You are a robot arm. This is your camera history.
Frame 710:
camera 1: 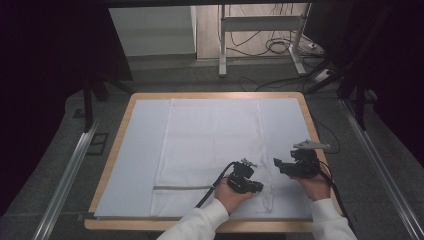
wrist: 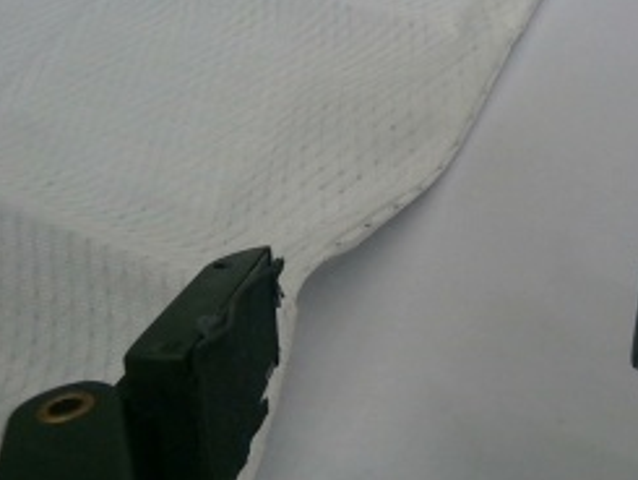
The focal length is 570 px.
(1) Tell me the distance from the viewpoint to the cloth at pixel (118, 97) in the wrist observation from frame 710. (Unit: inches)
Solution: 9.6
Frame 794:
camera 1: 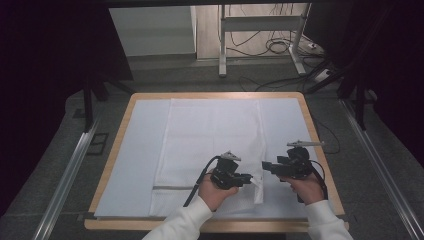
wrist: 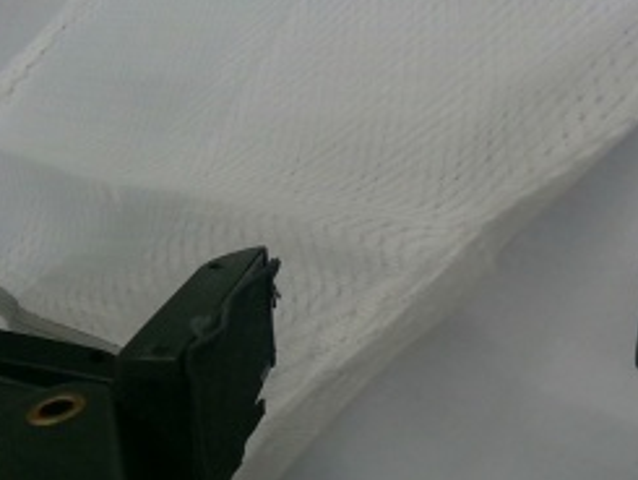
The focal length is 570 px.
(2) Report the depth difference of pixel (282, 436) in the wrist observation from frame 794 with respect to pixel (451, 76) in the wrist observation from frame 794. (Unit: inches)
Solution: -1.6
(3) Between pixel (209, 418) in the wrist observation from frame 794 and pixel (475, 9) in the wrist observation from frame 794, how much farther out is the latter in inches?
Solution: 6.3
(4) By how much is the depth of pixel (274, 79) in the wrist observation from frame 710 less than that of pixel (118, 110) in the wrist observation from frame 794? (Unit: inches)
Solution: 3.3
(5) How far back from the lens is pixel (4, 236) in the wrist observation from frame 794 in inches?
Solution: 12.2
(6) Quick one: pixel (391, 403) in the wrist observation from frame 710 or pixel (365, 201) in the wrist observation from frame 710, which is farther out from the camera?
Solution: pixel (365, 201) in the wrist observation from frame 710
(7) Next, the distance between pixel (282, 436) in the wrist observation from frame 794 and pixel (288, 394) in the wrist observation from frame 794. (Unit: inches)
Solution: 0.5
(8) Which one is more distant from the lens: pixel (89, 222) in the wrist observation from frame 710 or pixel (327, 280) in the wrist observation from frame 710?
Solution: pixel (89, 222) in the wrist observation from frame 710
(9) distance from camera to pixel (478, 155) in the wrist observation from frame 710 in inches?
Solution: 7.7
